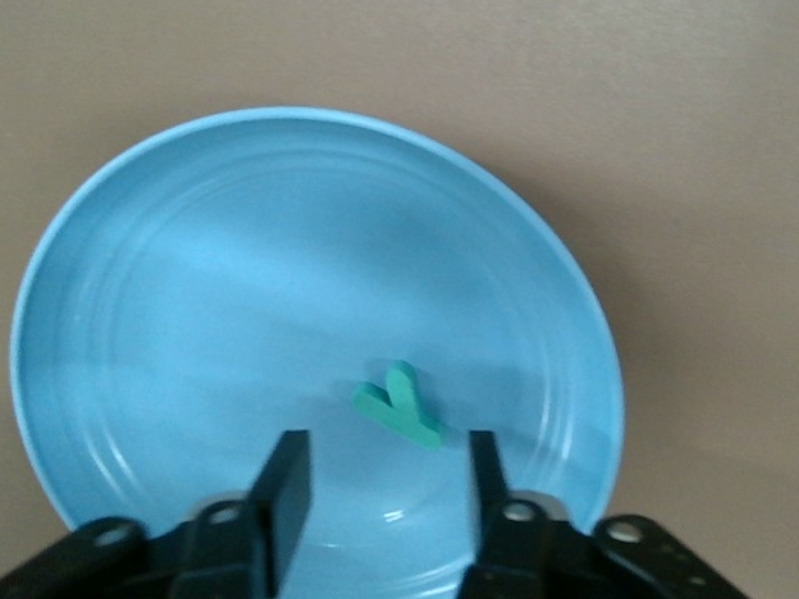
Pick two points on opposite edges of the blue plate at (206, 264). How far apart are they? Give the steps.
Real span ≈ 19.0 cm
Edge pixels: (9, 353), (615, 353)
Apparent span = 615 − 9 = 606 px
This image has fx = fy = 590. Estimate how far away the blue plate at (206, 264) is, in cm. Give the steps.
Distance = focal length × real span / apparent span = 590 × 19.0 / 606 = 18.5 cm
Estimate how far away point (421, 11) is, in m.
0.176
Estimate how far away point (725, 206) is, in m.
0.184
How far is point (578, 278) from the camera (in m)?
0.171
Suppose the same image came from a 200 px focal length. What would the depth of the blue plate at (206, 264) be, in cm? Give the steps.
Distance = focal length × real span / apparent span = 200 × 19.0 / 606 = 6.3 cm
